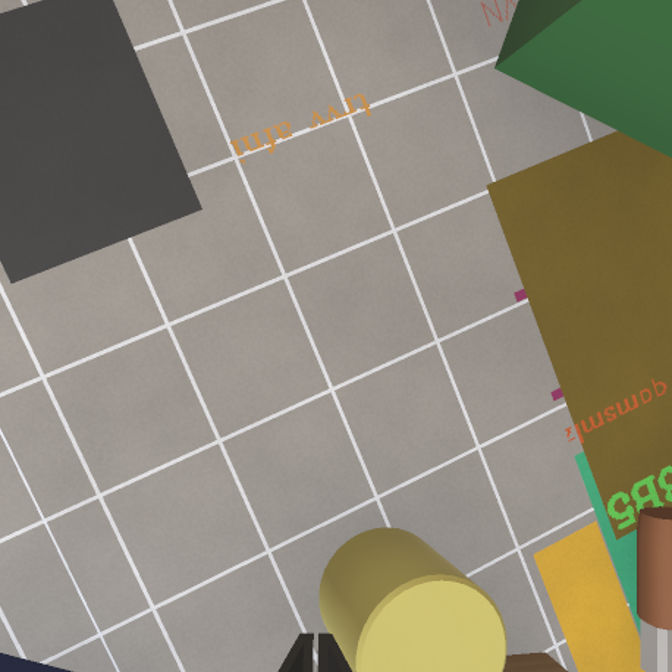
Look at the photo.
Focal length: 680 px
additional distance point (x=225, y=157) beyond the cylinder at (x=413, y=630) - 0.025 metres
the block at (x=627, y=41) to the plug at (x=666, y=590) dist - 0.138 metres
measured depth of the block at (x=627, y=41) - 0.154 metres
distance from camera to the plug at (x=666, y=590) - 0.184 metres
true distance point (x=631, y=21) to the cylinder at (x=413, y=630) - 0.135 metres
